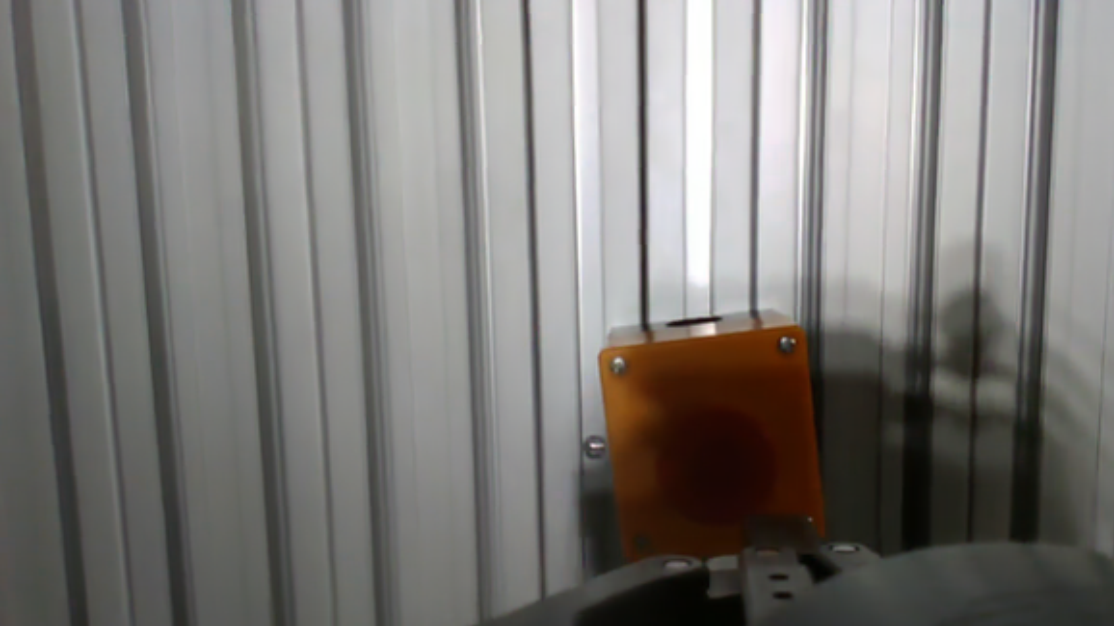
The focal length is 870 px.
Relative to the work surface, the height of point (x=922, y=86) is 0.0 inches.
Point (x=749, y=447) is 2.6 inches above the work surface.
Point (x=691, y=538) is 2.6 inches above the work surface.
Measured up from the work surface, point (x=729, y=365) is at 2.4 inches.
